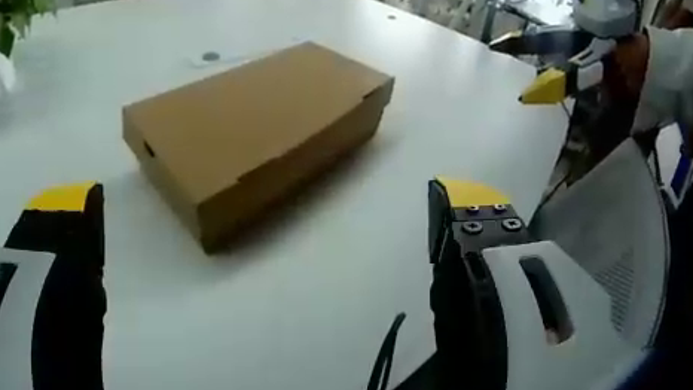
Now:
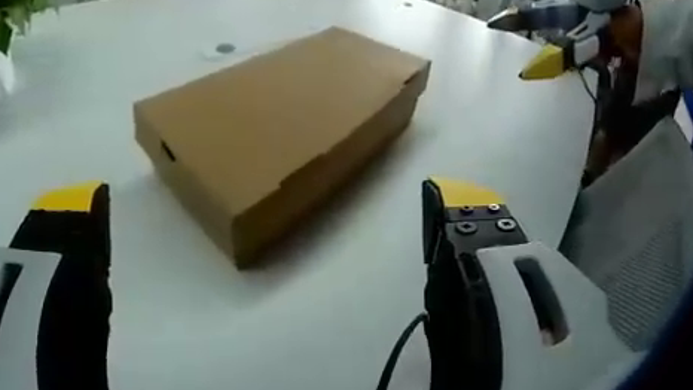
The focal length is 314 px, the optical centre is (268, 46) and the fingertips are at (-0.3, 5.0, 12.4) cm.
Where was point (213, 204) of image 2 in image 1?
[185, 195]
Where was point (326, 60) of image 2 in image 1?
[297, 73]
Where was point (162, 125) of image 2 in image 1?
[146, 127]
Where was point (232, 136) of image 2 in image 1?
[206, 138]
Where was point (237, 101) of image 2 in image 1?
[213, 108]
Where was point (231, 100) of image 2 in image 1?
[208, 107]
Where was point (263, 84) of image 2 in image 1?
[241, 93]
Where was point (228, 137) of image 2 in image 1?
[202, 139]
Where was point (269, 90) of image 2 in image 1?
[243, 98]
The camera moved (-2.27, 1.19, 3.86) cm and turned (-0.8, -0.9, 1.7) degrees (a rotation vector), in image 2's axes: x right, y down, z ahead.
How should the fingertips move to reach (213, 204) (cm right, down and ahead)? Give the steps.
In image 1: (185, 195)
Lens distortion: too large to triangulate
Depth by eye ≈ 18.6 cm
Right of the camera ≈ -3.7 cm
Down from the camera ≈ 10.4 cm
From the fingertips = (right, down, depth) − fingertips = (-3.7, 10.4, 18.6) − (-0.3, 5.0, 12.4) = (-3.4, 5.4, 6.2) cm
Is that point where the fingertips would close? no
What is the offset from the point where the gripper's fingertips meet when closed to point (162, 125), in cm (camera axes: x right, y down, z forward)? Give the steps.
In image 1: (146, 127)
Lens distortion: small
With the camera's turn undone = (146, 127) rotated by (0.8, 0.9, -1.7) degrees = (154, 125)
Parallax in x = 154 − 162 = -8 px, too small to triangulate
Depth by eye ≈ 24.2 cm
Right of the camera ≈ -8.7 cm
Down from the camera ≈ 6.5 cm
From the fingertips = (right, down, depth) − fingertips = (-8.7, 6.5, 24.2) − (-0.3, 5.0, 12.4) = (-8.4, 1.5, 11.8) cm
Is that point where the fingertips would close? no
